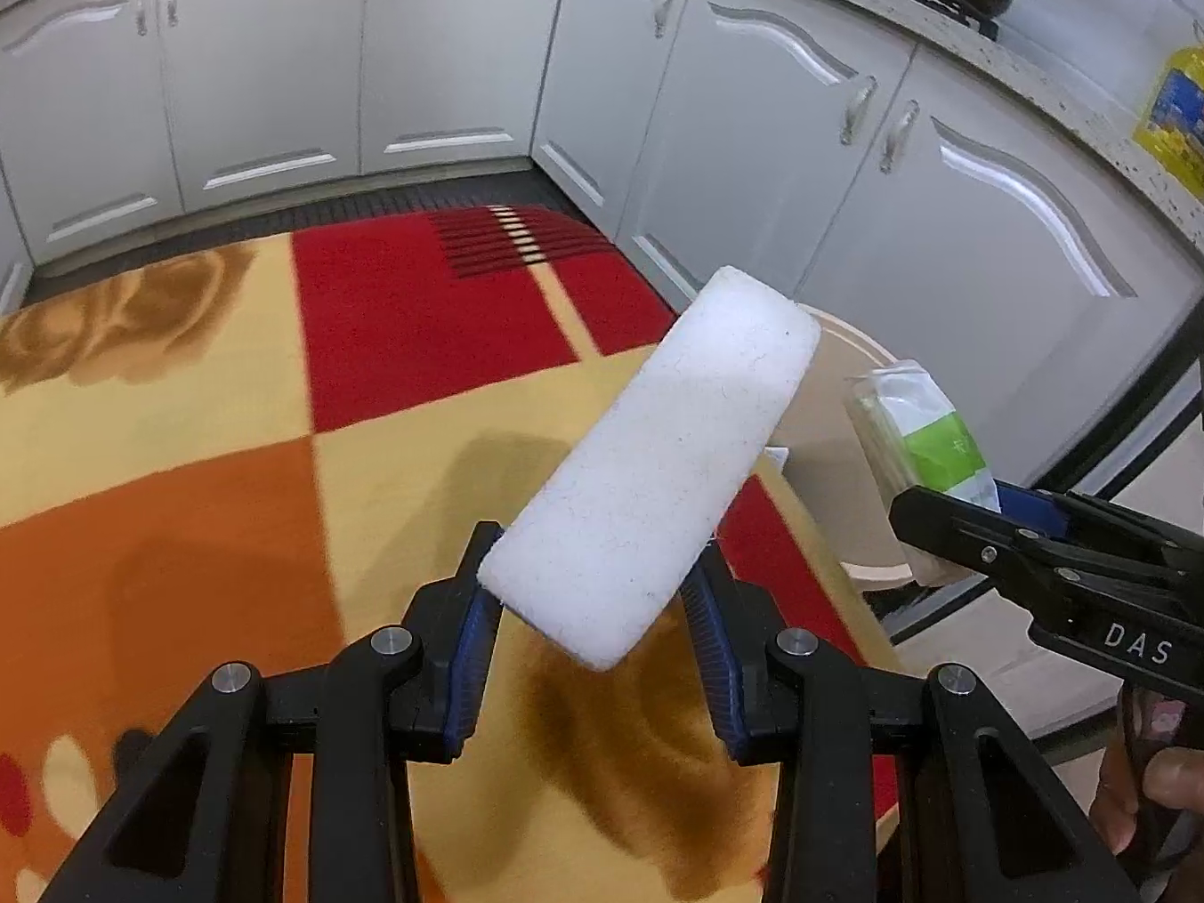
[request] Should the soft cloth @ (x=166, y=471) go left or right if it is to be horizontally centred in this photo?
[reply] Right
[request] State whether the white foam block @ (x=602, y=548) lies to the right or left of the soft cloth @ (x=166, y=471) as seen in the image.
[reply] Right
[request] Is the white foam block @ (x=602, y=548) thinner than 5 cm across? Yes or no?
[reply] Yes
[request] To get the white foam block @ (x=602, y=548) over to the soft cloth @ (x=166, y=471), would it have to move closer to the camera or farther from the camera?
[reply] Farther
